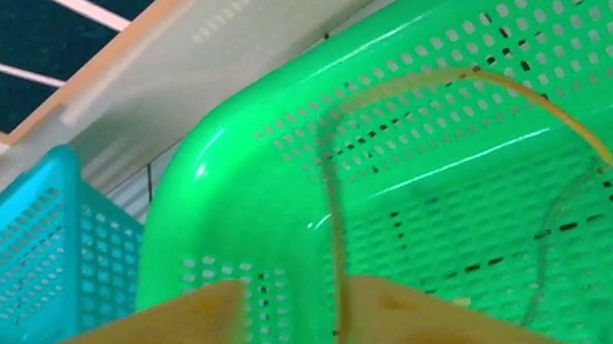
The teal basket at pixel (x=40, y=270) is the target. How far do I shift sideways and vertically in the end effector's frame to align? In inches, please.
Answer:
Shift 8.0 in left and 9.2 in down.
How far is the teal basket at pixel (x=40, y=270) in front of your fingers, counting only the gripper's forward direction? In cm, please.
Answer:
25.6 cm along the approach axis.
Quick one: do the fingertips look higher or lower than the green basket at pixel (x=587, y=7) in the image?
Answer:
In the image, the fingertips appear lower than the green basket at pixel (x=587, y=7).
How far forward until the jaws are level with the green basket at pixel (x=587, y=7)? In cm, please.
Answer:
13.7 cm along the approach axis.
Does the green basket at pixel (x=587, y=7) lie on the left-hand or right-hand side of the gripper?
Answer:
Looks like right.
